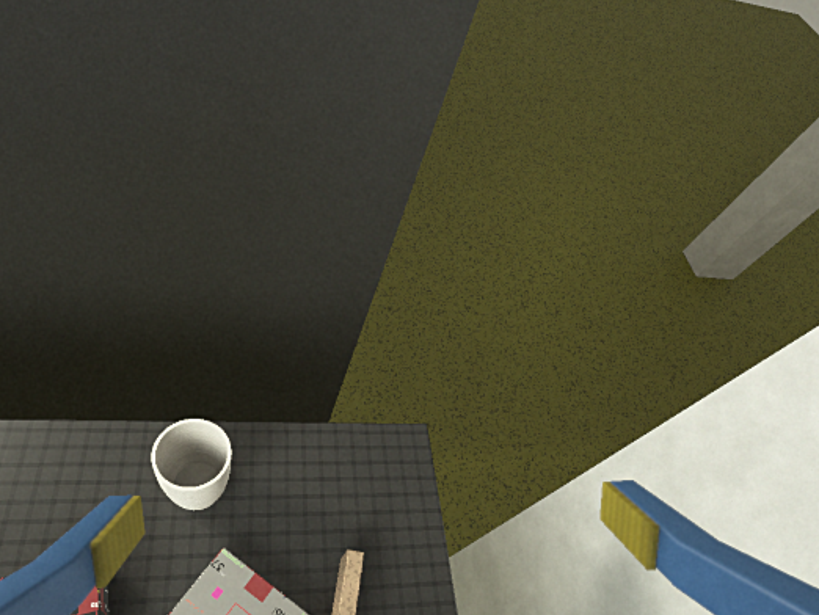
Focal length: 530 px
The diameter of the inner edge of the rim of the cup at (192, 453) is 5.3 centimetres.
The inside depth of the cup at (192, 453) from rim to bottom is 7.3 centimetres.
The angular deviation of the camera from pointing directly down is 41 deg.
